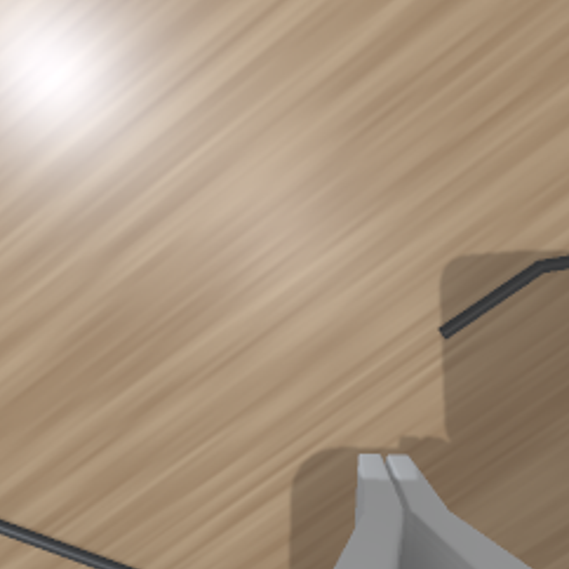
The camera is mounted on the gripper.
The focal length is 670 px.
In the real scene, the spot at pixel (x=196, y=104) and the spot at pixel (x=485, y=231) are separated by 75 millimeters, point to point.
In the real scene, the spot at pixel (x=318, y=229) and the spot at pixel (x=306, y=410) are separated by 46 millimeters, point to point.
In the real scene, the spot at pixel (x=64, y=490) and the spot at pixel (x=476, y=480) are separated by 108 millimeters, point to point.
Relative to the camera, the spot at pixel (x=64, y=490) sits at a depth of 171 millimeters.
Measured from the camera, the spot at pixel (x=485, y=231) is 165 millimeters away.
The depth of the spot at pixel (x=306, y=410) is 170 millimeters.
